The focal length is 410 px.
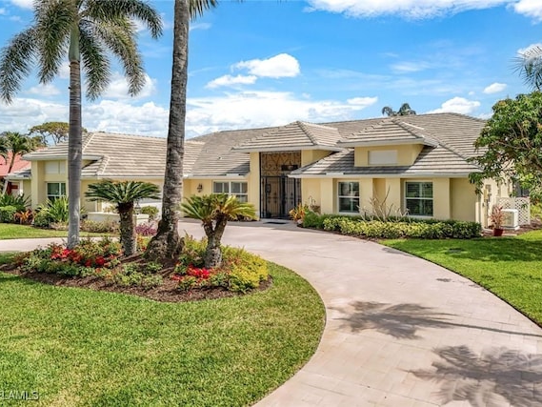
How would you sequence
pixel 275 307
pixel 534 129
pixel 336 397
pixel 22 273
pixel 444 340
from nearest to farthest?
pixel 336 397, pixel 444 340, pixel 275 307, pixel 22 273, pixel 534 129

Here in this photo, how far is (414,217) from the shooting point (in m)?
20.5

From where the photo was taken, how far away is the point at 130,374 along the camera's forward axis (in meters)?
5.91

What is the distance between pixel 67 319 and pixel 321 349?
5.04 meters

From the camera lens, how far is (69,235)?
1384 cm

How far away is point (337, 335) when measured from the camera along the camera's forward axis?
7.37 meters

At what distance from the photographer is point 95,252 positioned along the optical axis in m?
12.5

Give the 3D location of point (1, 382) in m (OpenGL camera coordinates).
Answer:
(-3.69, -2.45, -5.73)

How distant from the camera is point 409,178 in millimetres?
21036

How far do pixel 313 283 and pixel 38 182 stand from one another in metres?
24.2

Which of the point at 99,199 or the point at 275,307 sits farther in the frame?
the point at 99,199

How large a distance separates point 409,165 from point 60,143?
23894 millimetres

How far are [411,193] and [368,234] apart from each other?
403 cm

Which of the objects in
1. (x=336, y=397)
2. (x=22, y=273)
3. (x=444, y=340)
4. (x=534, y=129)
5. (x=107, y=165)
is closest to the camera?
(x=336, y=397)

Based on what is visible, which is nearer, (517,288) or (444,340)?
(444,340)

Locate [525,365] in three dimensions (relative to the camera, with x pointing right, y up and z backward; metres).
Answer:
(3.83, -2.44, -6.16)

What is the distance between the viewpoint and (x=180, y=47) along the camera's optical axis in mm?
12017

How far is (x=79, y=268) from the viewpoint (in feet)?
37.8

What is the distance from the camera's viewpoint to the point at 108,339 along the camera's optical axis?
7.17 m

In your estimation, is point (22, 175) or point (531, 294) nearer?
point (531, 294)

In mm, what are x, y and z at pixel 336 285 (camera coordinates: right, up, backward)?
(1716, -2137, -10761)

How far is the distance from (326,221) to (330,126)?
1257cm

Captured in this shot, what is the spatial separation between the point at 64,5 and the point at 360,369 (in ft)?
45.1
